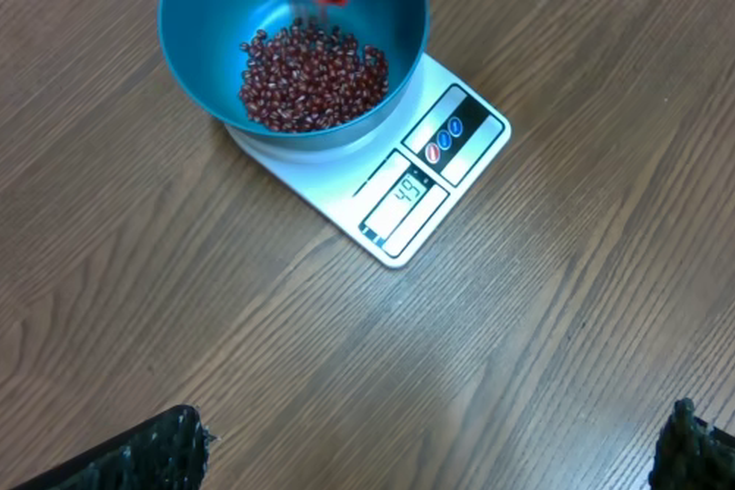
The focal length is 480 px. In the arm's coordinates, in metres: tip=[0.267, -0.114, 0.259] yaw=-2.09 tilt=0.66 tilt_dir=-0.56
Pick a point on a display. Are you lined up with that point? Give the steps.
Display: pixel (408, 191)
Spot straight below the gripper: (422, 382)
Offset right in the picture: about -0.013 m
Offset up in the picture: about 0.142 m
Picture right, in the arm's axes = (cos(yaw), sin(yaw)) = (cos(-2.09), sin(-2.09)) = (-0.496, -0.868)
Picture up, in the arm's axes = (-sin(yaw), cos(yaw)) = (0.868, -0.496)
Move = offset right * picture right + offset up * picture up = -0.013 * (-0.496, -0.868) + 0.142 * (0.868, -0.496) = (0.130, -0.059) m
New position = tip + move = (0.267, -0.114) + (0.130, -0.059) = (0.397, -0.173) m
Length of the move = sqrt(0.130^2 + (-0.059)^2) = 0.143 m
Lined up (within 0.02 m)? 0.143 >= 0.02, so no
